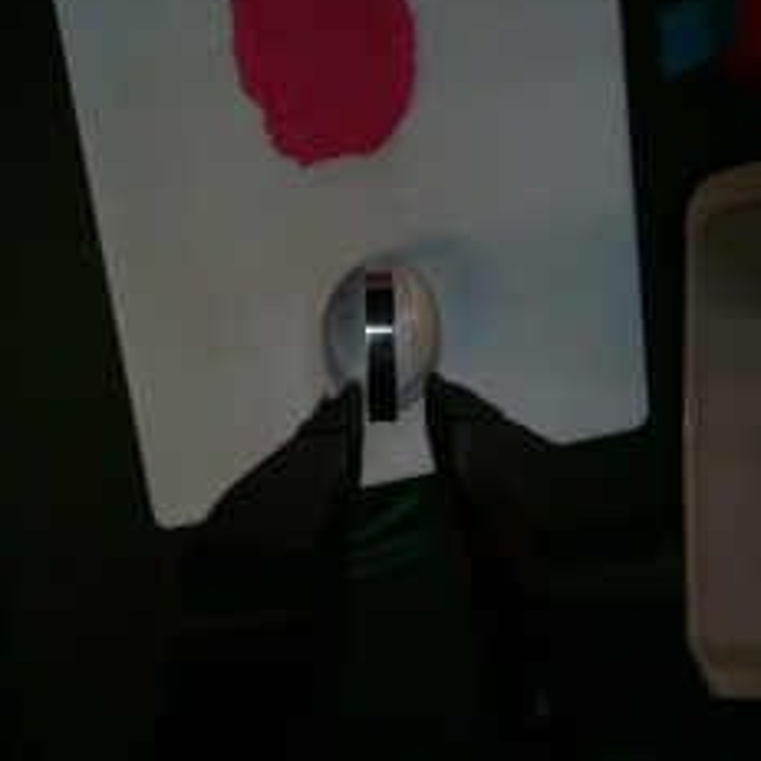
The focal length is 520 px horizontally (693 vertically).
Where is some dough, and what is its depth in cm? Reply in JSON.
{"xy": [327, 44], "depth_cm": 24.6}
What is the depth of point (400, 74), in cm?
24.7
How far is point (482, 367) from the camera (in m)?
0.263
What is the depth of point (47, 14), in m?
0.248
